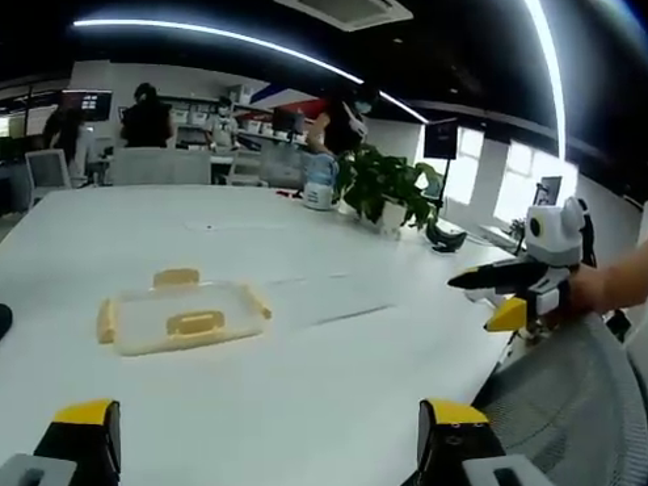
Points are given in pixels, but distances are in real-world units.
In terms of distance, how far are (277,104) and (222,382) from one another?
20.422ft

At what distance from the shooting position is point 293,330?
31.7 cm

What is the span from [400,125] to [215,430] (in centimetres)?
693.7

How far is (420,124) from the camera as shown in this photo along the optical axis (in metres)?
5.813

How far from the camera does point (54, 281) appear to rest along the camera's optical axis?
0.810ft

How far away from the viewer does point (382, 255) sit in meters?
0.688

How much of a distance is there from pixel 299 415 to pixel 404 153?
6605 mm

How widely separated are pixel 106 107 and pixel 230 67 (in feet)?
10.078

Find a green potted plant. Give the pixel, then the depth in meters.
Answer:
[388,189], 0.865 meters

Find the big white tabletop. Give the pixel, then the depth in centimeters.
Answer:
(260,430), 17.7 centimeters

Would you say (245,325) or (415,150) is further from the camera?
(415,150)

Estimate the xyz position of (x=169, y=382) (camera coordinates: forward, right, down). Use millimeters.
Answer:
(190, -131, 120)

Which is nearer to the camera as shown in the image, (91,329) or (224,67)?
(91,329)

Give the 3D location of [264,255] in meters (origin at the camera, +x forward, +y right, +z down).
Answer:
(0.513, -0.112, 0.023)

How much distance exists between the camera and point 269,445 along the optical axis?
6.49 inches

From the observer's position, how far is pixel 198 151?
43.41 inches

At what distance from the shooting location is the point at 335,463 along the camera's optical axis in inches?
6.41

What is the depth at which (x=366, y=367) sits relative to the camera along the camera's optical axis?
28.3 cm
